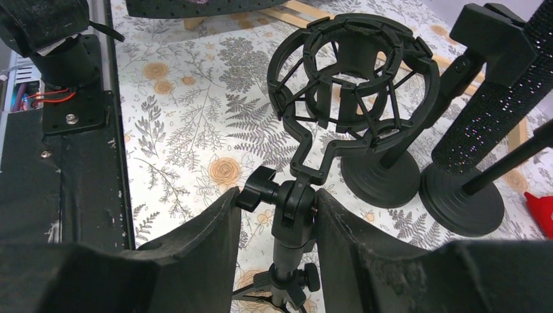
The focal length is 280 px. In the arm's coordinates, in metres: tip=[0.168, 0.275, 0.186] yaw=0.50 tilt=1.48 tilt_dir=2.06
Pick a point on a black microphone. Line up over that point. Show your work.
Black microphone: pixel (500, 104)
Going straight down, the gripper lands at: (277, 194)
Offset right in the image ≈ 0.165 m
Offset up in the image ≈ 0.081 m
Image right, in the arm's axes = (cos(yaw), sin(yaw)) = (cos(0.50), sin(0.50)) = (0.878, 0.479)
Image up, in the arm's axes = (-sin(yaw), cos(yaw)) = (-0.479, 0.878)
Move = offset right × image right + offset up × image up = 0.165 × (0.878, 0.479) + 0.081 × (-0.479, 0.878) = (0.106, 0.150) m
Target = tip + move = (0.168, 0.275) + (0.106, 0.150) = (0.274, 0.425) m
Distance to move = √(0.106² + 0.150²) = 0.184 m
Lined up before the move (within 0.02 m)? 0.184 ≥ 0.02, so no
